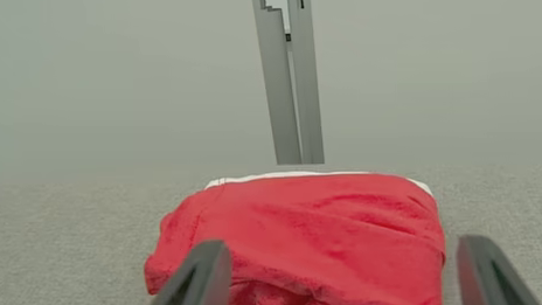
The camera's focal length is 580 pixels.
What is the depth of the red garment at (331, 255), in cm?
32.7
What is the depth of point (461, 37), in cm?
76.2
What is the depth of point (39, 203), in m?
0.513
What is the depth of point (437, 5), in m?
0.748
